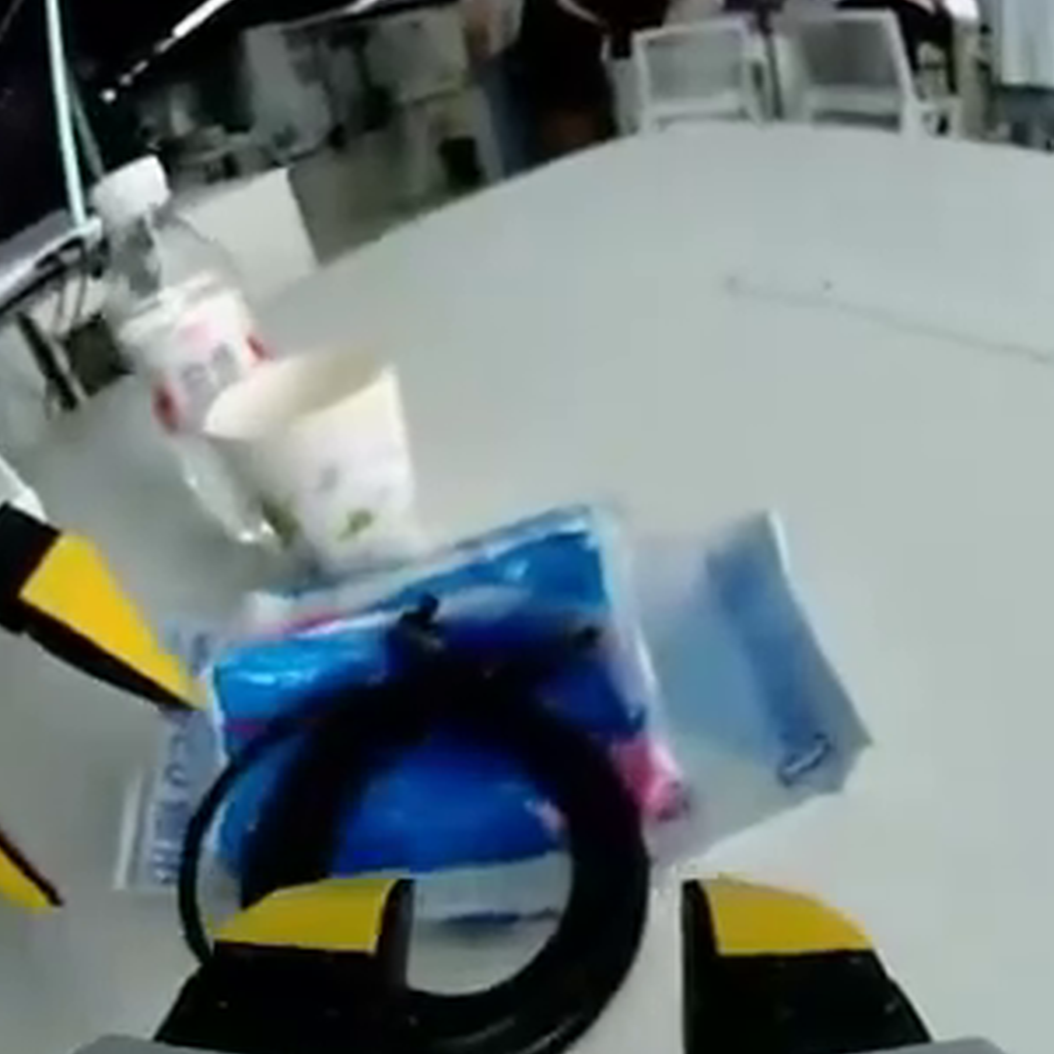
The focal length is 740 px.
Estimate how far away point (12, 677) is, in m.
0.29
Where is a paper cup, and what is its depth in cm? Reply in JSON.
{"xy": [309, 435], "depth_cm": 22.5}
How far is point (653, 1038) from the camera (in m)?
0.14
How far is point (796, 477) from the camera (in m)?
0.27
